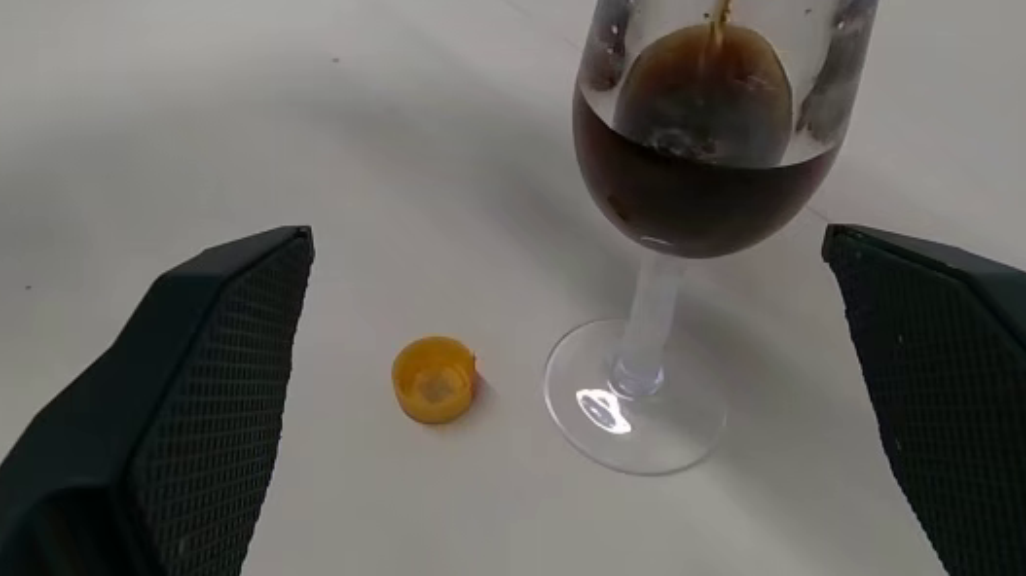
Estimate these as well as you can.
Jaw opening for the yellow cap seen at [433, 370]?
From the image, the width of the yellow cap seen at [433, 370] is estimated at 0.030 m.
